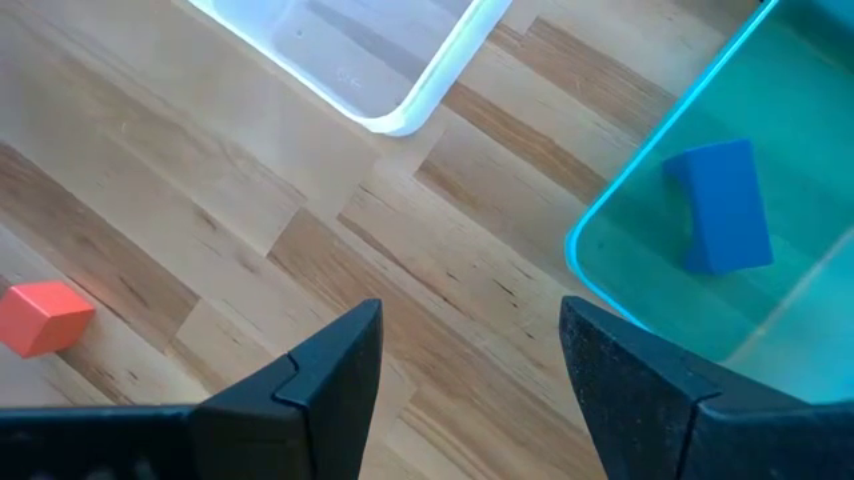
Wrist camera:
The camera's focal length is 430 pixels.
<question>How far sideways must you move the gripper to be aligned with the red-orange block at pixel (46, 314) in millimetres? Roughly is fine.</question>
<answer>Left: 230 mm</answer>
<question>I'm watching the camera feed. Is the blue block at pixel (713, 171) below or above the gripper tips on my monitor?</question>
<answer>Above</answer>
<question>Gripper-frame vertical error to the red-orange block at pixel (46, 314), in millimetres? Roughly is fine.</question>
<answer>Down: 68 mm</answer>
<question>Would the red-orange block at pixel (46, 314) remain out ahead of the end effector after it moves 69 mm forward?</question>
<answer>Yes</answer>
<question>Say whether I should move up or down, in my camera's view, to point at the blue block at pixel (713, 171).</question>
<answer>Up</answer>
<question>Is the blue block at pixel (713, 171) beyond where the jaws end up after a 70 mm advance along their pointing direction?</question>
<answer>Yes</answer>
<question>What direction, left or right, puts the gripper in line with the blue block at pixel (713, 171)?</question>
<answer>Right</answer>
